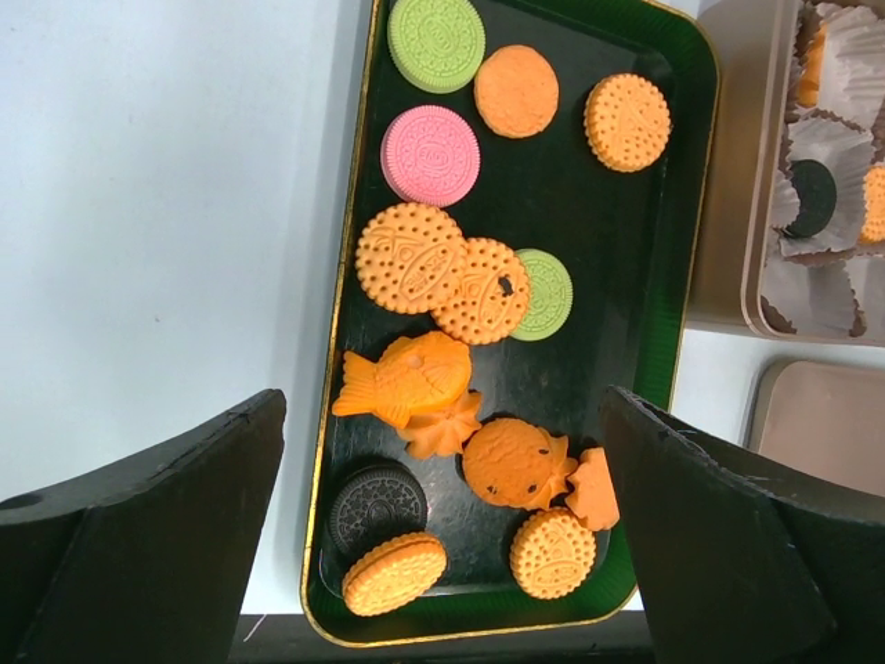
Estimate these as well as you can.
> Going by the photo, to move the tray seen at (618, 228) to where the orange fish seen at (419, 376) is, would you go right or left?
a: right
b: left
b
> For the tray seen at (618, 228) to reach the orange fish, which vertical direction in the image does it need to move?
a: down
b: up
a
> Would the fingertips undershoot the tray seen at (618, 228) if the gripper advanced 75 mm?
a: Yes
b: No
a
